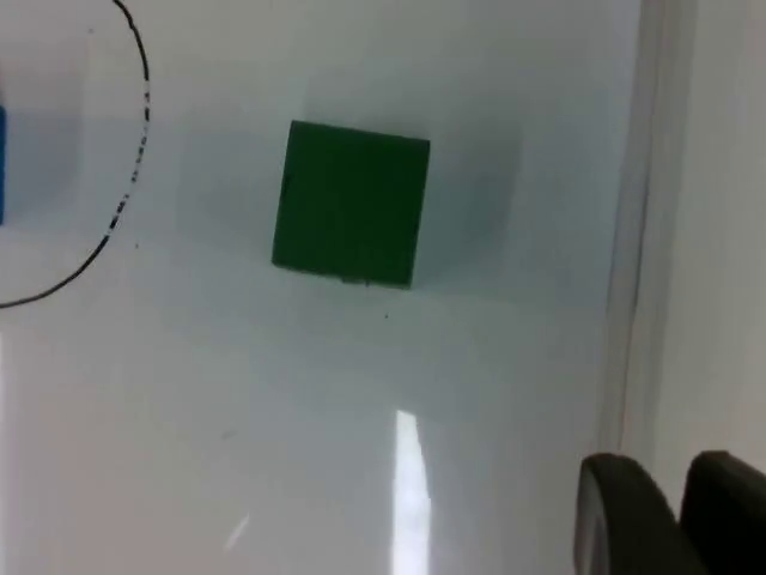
Need depth of the green cube from the camera. A rough figure will do. Tell me briefly. Answer: The depth is 10 inches.
How far does the circle lie from the point of view of this shot? A rough figure will do. Tell me briefly. Answer: The camera is 12 inches from the circle.
Quick check: width of the green cube? A rough figure will do. Tell me briefly. Answer: Around 2 inches, I'd say.
